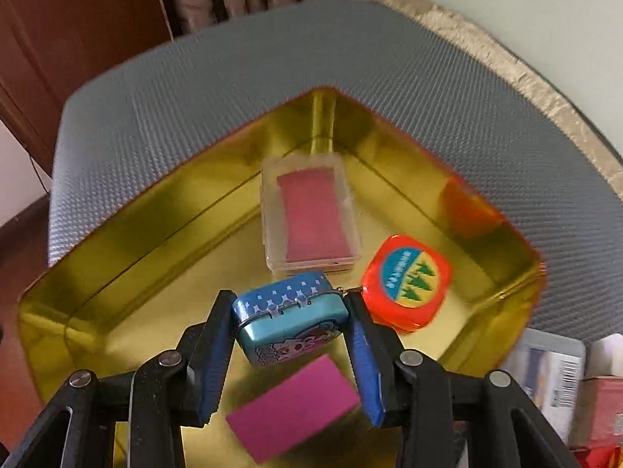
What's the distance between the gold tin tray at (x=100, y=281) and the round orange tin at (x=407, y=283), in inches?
6.5 inches

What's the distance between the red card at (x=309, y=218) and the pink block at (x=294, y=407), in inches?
3.9 inches

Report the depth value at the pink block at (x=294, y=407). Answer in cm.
12.1 centimeters

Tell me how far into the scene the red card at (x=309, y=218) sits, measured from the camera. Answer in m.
0.173 meters

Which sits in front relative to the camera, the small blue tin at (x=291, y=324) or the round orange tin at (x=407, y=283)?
the small blue tin

